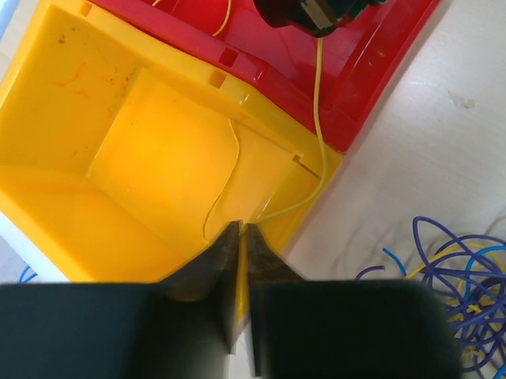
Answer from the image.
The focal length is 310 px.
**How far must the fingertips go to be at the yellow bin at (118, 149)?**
14.3 cm

